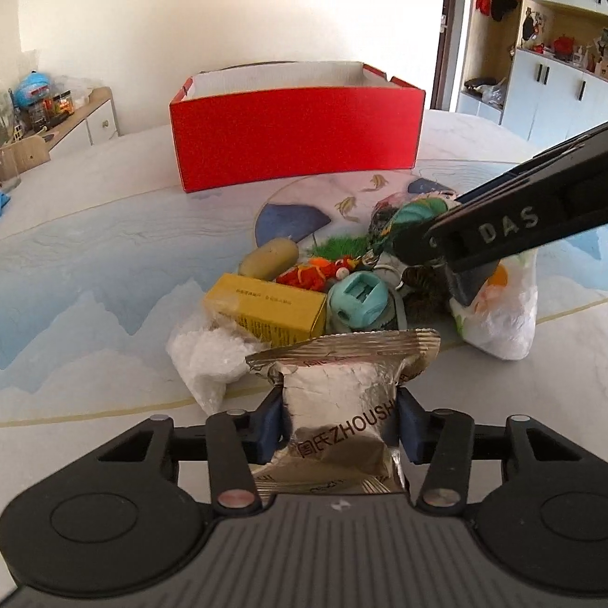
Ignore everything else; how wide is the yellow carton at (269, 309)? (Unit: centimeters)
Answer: Around 3.7 centimeters, I'd say.
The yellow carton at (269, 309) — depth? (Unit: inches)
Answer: 7.7 inches from the camera.
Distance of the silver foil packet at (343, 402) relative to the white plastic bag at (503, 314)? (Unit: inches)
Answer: My estimate is 4.4 inches.
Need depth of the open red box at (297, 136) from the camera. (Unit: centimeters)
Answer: Roughly 34.1 centimeters from the viewpoint.
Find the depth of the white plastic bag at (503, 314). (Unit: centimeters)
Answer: Roughly 18.2 centimeters from the viewpoint.
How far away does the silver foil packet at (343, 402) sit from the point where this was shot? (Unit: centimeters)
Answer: I'd estimate 12.6 centimeters.
